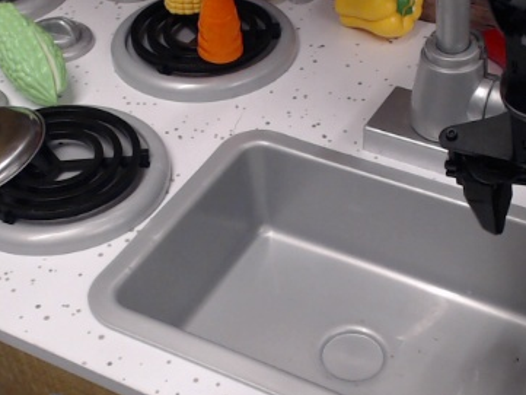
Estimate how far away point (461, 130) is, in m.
0.43
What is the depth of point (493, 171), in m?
0.43
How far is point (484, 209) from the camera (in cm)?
44.9
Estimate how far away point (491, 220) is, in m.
0.46
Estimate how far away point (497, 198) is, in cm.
44.8
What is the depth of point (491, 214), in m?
0.45
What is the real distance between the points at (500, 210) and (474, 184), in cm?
3.8
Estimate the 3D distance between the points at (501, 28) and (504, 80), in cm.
2.6
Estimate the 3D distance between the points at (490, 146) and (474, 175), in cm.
1.8
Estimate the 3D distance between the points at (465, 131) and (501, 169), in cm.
2.6
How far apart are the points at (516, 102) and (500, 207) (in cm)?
9.8
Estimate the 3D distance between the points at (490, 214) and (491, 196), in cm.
1.9
